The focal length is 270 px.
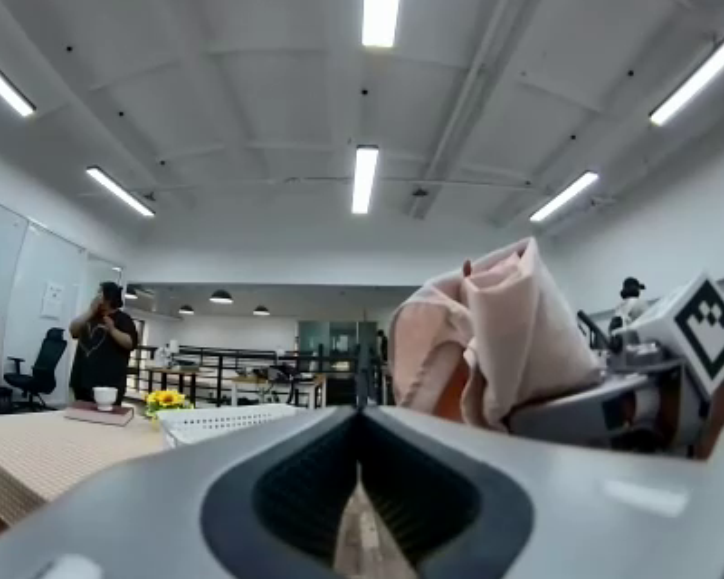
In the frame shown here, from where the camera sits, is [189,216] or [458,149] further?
[189,216]

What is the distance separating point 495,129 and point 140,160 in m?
4.671

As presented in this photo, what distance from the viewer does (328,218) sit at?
452.9cm

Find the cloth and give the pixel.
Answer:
(513, 335)

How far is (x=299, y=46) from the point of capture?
1.920m

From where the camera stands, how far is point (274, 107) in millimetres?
2649

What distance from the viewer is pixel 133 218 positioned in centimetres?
399.4

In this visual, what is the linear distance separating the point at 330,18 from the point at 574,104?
2672 mm

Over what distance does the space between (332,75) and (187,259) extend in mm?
3732

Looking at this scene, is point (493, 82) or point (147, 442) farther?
point (493, 82)

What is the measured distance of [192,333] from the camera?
207.20 inches

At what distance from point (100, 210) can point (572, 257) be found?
827.8cm

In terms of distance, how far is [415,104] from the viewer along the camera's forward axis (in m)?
2.581

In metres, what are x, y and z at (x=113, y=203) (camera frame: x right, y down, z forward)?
(-4.188, -1.389, 3.439)

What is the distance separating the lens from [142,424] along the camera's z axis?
0.923 m

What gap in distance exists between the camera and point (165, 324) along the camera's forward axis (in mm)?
5240

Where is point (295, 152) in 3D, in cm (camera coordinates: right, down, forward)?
(-90.1, -187.9, 340.5)
